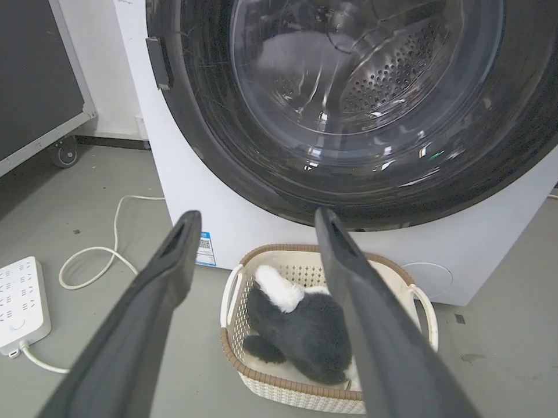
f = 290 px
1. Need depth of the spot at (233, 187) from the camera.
437 mm
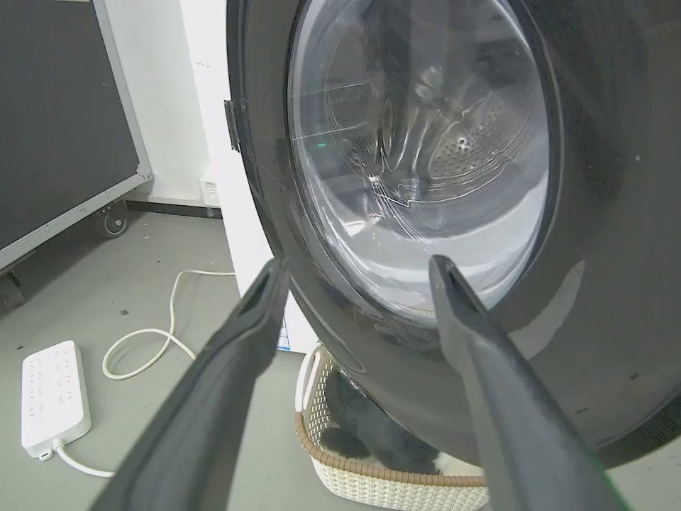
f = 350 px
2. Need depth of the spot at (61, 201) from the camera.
928 mm
